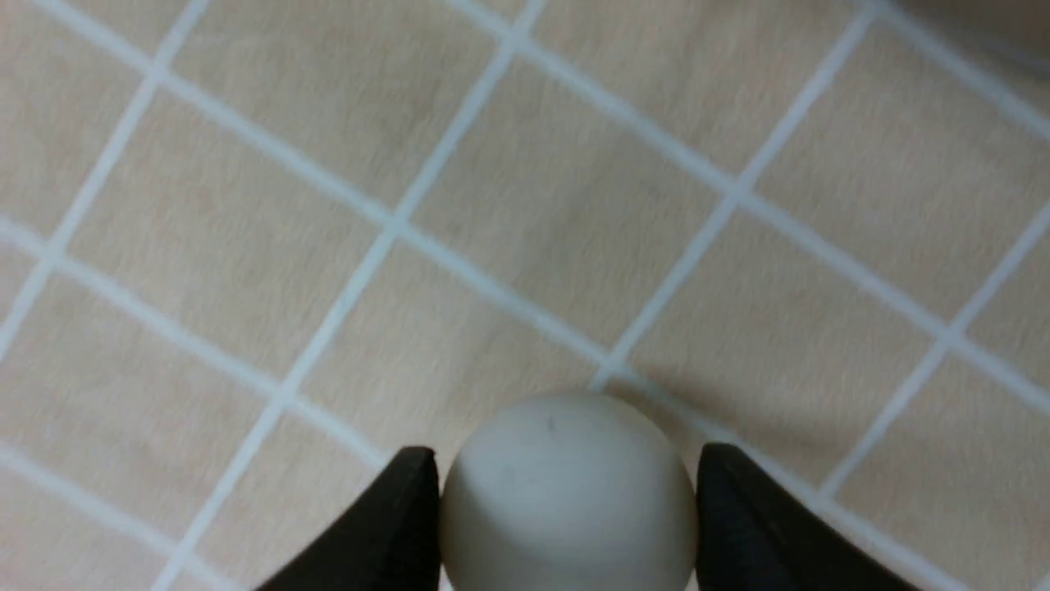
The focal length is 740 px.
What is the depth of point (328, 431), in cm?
13.9
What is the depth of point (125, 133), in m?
0.130
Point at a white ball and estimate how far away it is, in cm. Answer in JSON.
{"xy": [567, 499], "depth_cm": 9.7}
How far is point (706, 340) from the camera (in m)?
0.135
